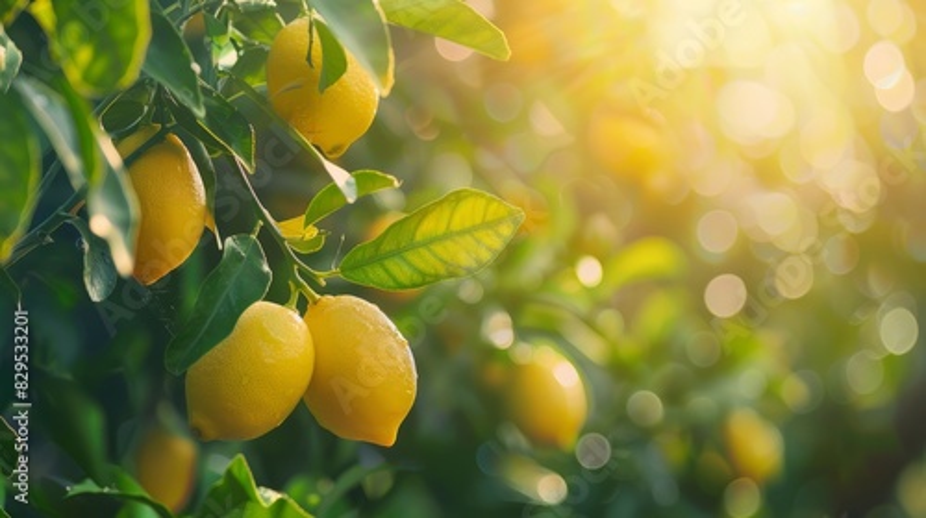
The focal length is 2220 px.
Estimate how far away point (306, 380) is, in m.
1.18
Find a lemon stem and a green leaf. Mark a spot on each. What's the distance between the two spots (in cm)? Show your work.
Lemon stem: at (278, 239), depth: about 120.2 cm
Green leaf: at (436, 243), depth: about 117.8 cm
Difference across the image: about 8.6 cm
Depth difference = 120.2 - 117.8 = 2.4 cm
Straight-line distance = sqrt(difference across the image^2 + depth difference^2) = sqrt(8.6^2 + 2.4^2) = 8.9 cm
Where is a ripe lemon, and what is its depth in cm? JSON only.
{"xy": [163, 204], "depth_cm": 113.8}
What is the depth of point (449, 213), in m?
1.17
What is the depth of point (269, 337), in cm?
116.1
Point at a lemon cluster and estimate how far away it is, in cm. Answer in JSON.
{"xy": [304, 370], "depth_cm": 117.6}
